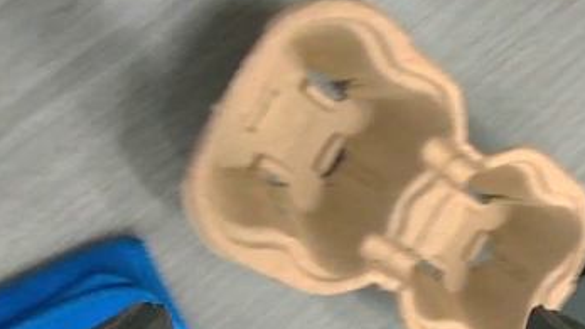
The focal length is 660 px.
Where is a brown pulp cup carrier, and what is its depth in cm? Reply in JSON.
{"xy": [336, 179], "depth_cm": 29.4}
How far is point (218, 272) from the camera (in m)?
0.291
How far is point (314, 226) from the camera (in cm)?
28.8
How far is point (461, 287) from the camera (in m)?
0.361
